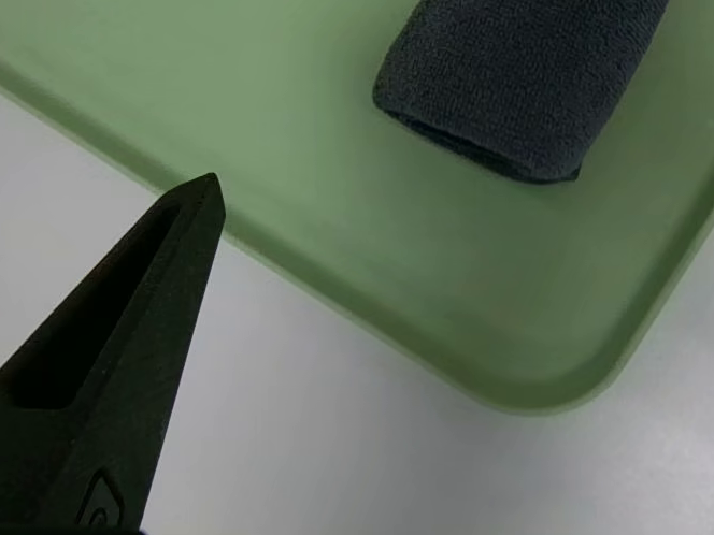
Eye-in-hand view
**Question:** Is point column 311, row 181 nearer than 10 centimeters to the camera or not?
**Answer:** no

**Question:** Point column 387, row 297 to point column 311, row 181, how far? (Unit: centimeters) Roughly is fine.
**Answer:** 5 centimeters

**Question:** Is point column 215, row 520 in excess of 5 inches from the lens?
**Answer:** yes

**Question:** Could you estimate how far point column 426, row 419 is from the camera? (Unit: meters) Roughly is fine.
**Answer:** 0.25 meters

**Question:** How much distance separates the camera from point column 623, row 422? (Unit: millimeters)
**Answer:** 227 millimeters

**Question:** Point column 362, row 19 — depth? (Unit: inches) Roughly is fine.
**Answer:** 9 inches

